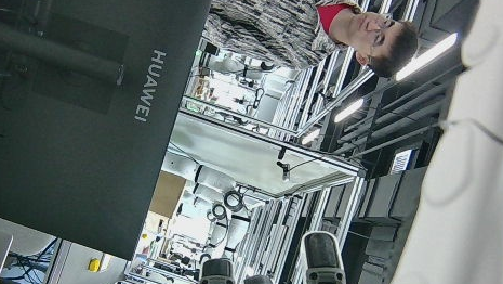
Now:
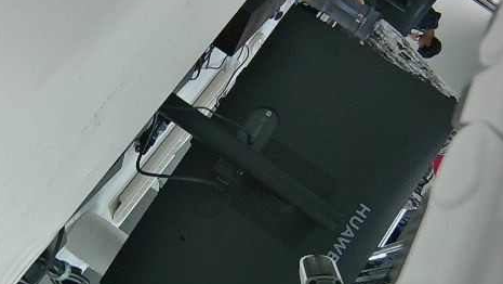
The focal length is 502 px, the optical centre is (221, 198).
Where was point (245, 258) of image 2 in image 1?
[63, 136]
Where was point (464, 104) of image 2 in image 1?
on the gripper
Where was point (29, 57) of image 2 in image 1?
out of view
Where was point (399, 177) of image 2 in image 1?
[184, 13]
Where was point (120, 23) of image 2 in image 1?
out of view
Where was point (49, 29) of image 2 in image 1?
out of view
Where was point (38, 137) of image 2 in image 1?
out of view
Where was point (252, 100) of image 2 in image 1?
out of view
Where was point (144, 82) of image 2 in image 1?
out of view
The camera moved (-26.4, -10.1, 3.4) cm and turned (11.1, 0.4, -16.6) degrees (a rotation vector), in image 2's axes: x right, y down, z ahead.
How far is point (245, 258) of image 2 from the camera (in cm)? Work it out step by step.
Same point in image 1: (63, 136)
Lens distortion: small
Corrected for the turn = (63, 136) rotated by (-11.1, -0.4, 16.6) degrees = (71, 190)
Parallax in x = 71 - 245 = -174 px
Pixels from centre = 71 - 221 = -150 px
Depth = (focal length × move right - pixels from centre × move ahead) / parallax = (502 × (-26.4) - (-150) × 3.4) / (-174) = (-13252.8 - (-510)) / (-174) = -12742.8 / (-174) = 73.2 cm
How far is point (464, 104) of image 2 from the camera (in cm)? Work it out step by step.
Same point in image 1: it moves with the camera, so can't triangulate
Depth ≈ 8.7 cm
